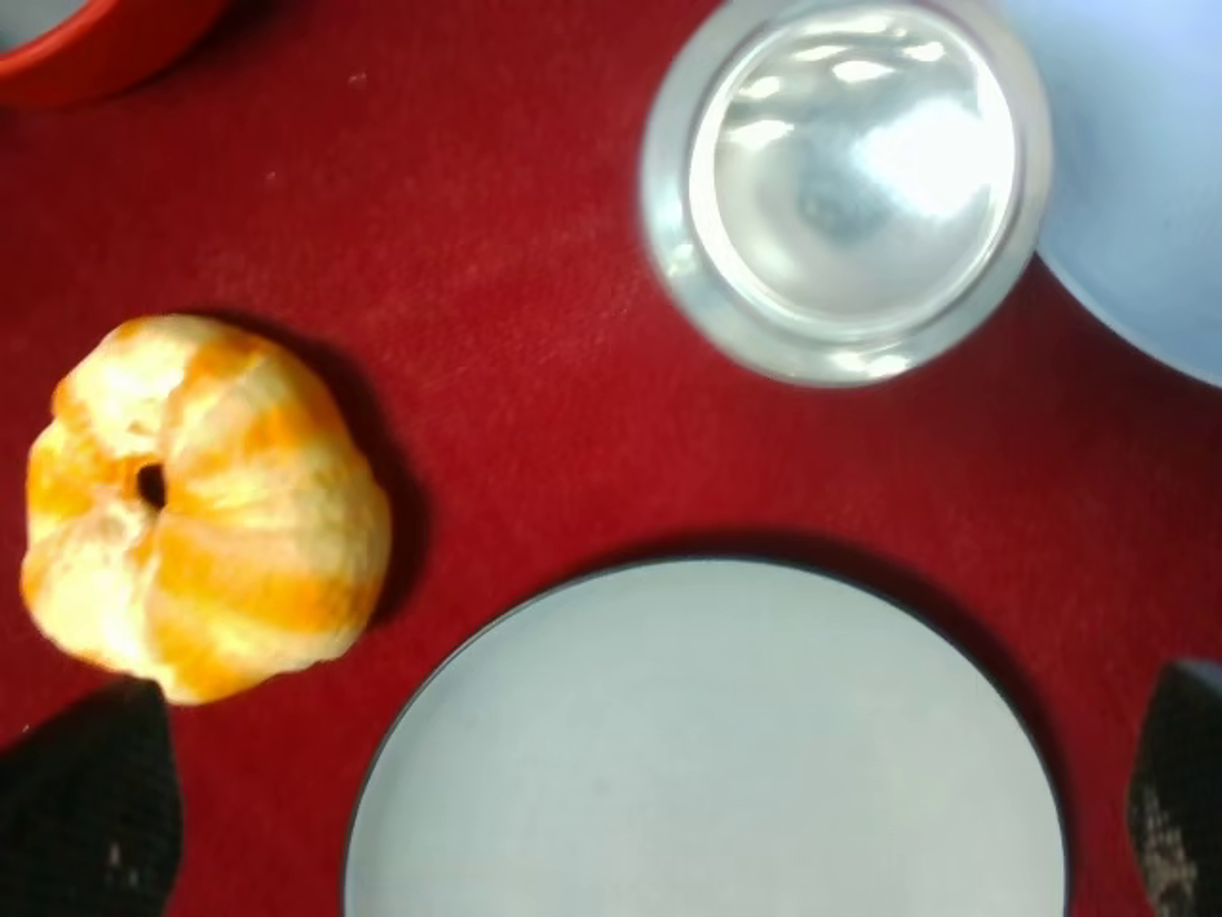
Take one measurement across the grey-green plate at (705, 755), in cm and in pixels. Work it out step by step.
Physical size ≈ 19.6 cm
Edge pixels: (386, 735), (1032, 735)
Apparent size = 1032 − 386 = 646 px
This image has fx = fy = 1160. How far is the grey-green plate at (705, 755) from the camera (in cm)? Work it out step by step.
Distance = focal length × physical size / apparent size = 1160 × 19.6 / 646 = 35.2 cm
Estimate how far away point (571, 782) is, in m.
0.371
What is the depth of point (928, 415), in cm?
35.5
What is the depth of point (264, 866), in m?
0.381
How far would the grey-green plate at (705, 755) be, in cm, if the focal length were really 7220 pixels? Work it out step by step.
Distance = focal length × physical size / apparent size = 7220 × 19.6 / 646 = 219.1 cm
